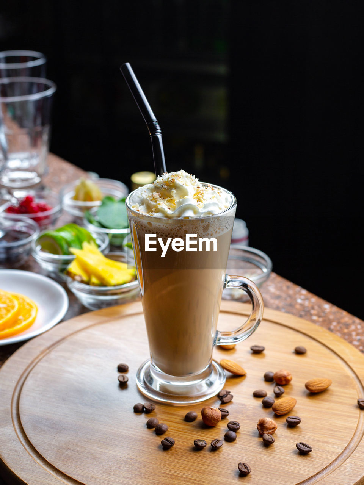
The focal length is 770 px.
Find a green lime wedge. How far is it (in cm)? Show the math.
Position in the image: (53, 243)
Edge pixels: (39, 237), (70, 253)
Span in pixels = √((70 − 39)² + (253 − 237)²) = 35 px
Real span ≈ 3.5 cm
Distance = focal length × real span / span in pixels = 770 × 3.5 / 35 = 77.0 cm
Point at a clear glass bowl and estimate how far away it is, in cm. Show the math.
Position in the image: (60, 260)
Edge pixels: (38, 263), (109, 244)
Span in pixels = √((109 − 38)² + (263 − 244)²) = 73 px
Real span ≈ 7.2 cm
Distance = focal length × real span / span in pixels = 770 × 7.2 / 73 = 75.9 cm
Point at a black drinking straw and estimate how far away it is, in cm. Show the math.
Position in the image: (147, 117)
Edge pixels: (126, 62), (165, 171)
Span in pixels = √((165 − 126)² + (171 − 62)²) = 116 px
Real span ≈ 8.8 cm
Distance = focal length × real span / span in pixels = 770 × 8.8 / 116 = 58.4 cm
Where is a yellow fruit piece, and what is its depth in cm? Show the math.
Position in the image: (103, 268)
Edge pixels: (69, 250), (130, 280)
Span in pixels = √((130 − 69)² + (280 − 250)²) = 68 px
Real span ≈ 6.4 cm
Distance = focal length × real span / span in pixels = 770 × 6.4 / 68 = 72.5 cm
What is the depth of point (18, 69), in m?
1.019
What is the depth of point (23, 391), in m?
0.589
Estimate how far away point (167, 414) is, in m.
0.574
